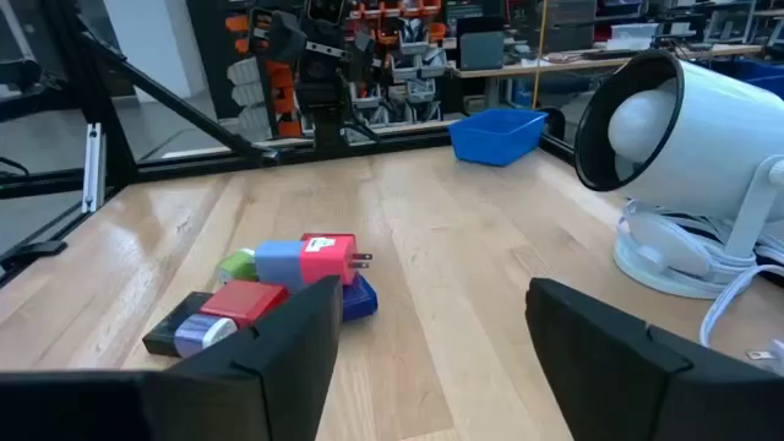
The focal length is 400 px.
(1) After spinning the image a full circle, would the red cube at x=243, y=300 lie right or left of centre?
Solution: left
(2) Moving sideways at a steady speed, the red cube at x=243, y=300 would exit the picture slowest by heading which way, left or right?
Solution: right
